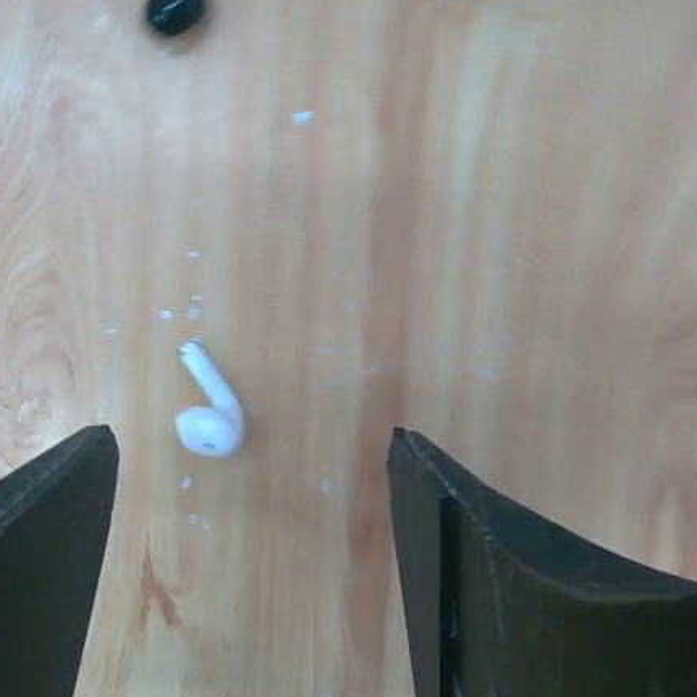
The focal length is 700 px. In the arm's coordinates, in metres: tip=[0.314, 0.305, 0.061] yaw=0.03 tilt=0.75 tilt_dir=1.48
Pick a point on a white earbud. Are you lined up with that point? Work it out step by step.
White earbud: at (211, 427)
Spot straight below the gripper: (234, 407)
Error right in the image ≈ -0.007 m
Error up in the image ≈ -0.006 m
Image right, in the arm's axes = (cos(yaw), sin(yaw)) = (cos(0.03), sin(0.03)) = (1.000, 0.030)
Image up, in the arm's axes = (-sin(yaw), cos(yaw)) = (-0.030, 1.000)
Move = error right × image right + error up × image up = -0.007 × (1.000, 0.030) + (-0.006) × (-0.030, 1.000) = (-0.007, -0.006) m
New position = tip + move = (0.314, 0.305) + (-0.007, -0.006) = (0.307, 0.299) m
Length of the move = √((-0.007)² + (-0.006)²) = 0.009 m
Lined up (within 0.02 m)? 0.009 < 0.02, so yes
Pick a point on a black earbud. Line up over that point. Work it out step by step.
Black earbud: at (186, 15)
Spot straight below the gripper: (234, 407)
Error right in the image ≈ -0.011 m
Error up in the image ≈ 0.102 m
Image right, in the arm's axes = (cos(yaw), sin(yaw)) = (cos(0.03), sin(0.03)) = (1.000, 0.030)
Image up, in the arm's axes = (-sin(yaw), cos(yaw)) = (-0.030, 1.000)
Move = error right × image right + error up × image up = -0.011 × (1.000, 0.030) + 0.102 × (-0.030, 1.000) = (-0.014, 0.102) m
New position = tip + move = (0.314, 0.305) + (-0.014, 0.102) = (0.300, 0.407) m
Length of the move = √((-0.014)² + 0.102²) = 0.103 m
Lined up already (within 0.02 m)? 0.103 ≥ 0.02, so no
